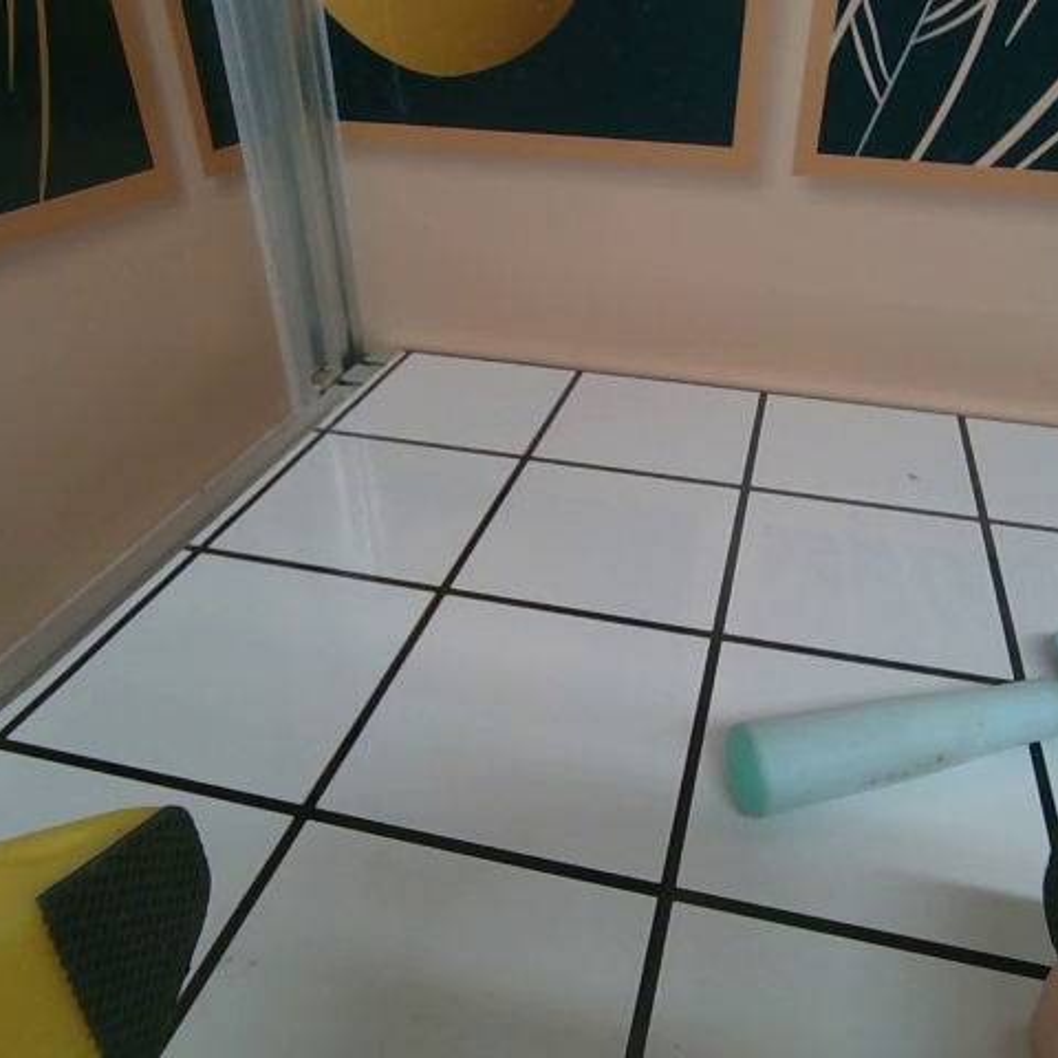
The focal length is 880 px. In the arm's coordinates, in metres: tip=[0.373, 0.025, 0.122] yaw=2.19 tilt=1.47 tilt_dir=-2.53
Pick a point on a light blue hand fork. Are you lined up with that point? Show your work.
Light blue hand fork: at (948, 739)
Going straight down, the gripper lands: below the image
Error right in the image: about 0.094 m
Error up in the image: about 0.111 m
Image right, in the arm's axes = (cos(yaw), sin(yaw)) = (cos(2.19), sin(2.19)) = (-0.580, 0.814)
Image up, in the arm's axes = (-sin(yaw), cos(yaw)) = (-0.814, -0.580)
Move = error right * image right + error up * image up = 0.094 * (-0.580, 0.814) + 0.111 * (-0.814, -0.580) = (-0.145, 0.012) m
New position = tip + move = (0.373, 0.025) + (-0.145, 0.012) = (0.228, 0.037) m
Length of the move = sqrt((-0.145)^2 + 0.012^2) = 0.145 m
Lined up (within 0.02 m)? 0.145 >= 0.02, so no
